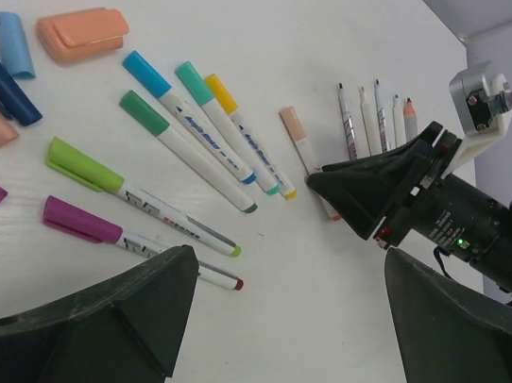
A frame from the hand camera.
Determine whether the blue cap located at (x=133, y=63) or the pen located at (x=64, y=158) is closer to the camera.
=> the pen
For a two-finger grasp, how wide is the magenta cap located at (x=62, y=216)?
=> 15 millimetres
